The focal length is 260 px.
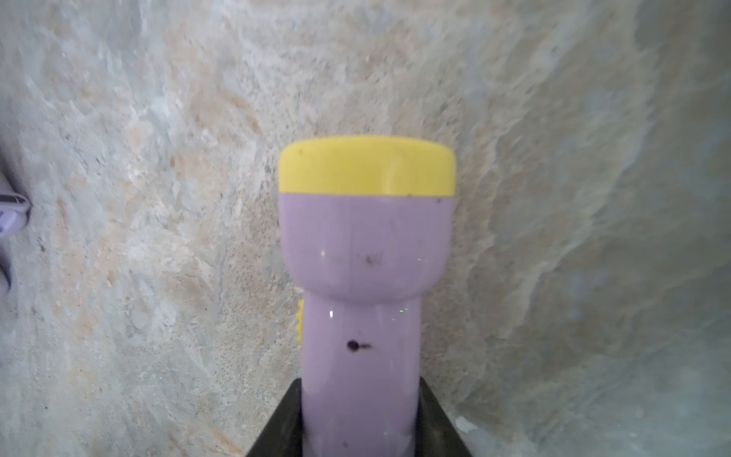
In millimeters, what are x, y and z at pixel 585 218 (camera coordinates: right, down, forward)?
(69, -7, 76)

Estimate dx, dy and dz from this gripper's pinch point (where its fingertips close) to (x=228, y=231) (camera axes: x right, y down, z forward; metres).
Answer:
(-0.063, -0.056, 0.033)

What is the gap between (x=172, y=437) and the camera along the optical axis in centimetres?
16.7

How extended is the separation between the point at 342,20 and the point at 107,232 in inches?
7.24

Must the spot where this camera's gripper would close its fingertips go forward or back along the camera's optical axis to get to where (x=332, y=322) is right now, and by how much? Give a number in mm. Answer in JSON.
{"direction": "back", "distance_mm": 30}

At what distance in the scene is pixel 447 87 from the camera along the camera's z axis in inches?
3.34

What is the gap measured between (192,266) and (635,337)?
0.184 m

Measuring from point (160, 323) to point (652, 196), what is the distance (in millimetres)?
226

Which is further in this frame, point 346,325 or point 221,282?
point 221,282

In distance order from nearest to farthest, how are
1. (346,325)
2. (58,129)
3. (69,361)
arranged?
1. (346,325)
2. (58,129)
3. (69,361)

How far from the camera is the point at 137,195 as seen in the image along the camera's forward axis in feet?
0.491

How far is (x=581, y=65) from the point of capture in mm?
72

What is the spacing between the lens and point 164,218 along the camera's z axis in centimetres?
14.4

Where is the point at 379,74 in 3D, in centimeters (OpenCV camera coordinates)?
(0.9, -5.7, 9.2)

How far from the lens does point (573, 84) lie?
7.3 centimetres

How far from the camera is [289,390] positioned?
8.3cm

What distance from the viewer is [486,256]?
8.7cm

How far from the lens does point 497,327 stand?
0.088m

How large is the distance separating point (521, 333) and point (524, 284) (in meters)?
0.016

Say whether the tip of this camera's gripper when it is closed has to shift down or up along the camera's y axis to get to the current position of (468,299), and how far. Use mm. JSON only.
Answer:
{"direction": "up", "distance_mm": 32}

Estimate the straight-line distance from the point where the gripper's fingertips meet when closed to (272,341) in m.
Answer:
0.052

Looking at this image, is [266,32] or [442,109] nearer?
[442,109]

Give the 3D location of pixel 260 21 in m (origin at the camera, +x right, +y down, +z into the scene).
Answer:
(-0.039, -0.086, 0.107)

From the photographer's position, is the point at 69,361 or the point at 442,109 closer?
the point at 442,109

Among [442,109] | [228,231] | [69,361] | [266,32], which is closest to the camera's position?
[442,109]

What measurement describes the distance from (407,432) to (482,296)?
4.7 centimetres

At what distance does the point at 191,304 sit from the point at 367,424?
124 millimetres
